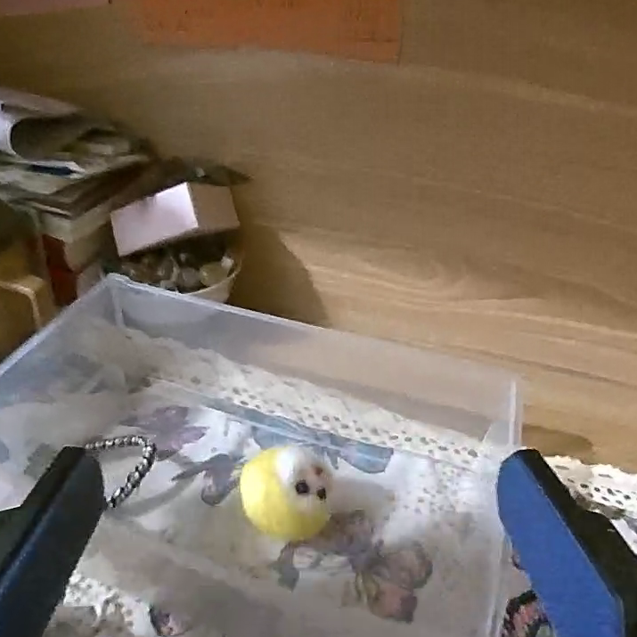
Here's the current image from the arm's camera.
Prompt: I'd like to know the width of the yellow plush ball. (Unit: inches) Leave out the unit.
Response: 1.7

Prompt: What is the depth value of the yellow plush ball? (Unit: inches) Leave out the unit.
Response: 10.0

